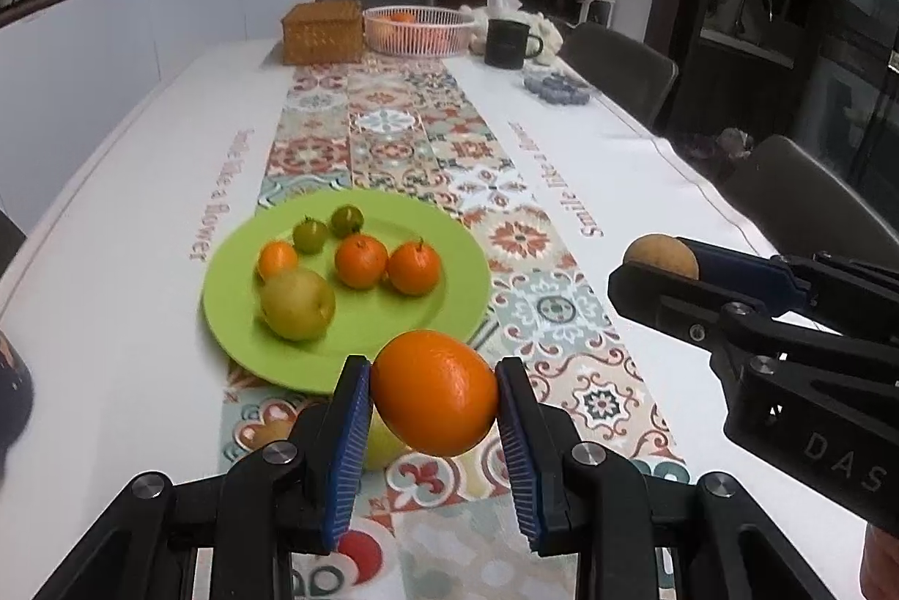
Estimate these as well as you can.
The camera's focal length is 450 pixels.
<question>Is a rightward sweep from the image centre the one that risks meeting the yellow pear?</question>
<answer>no</answer>
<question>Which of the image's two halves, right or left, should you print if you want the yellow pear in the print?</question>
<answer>left</answer>
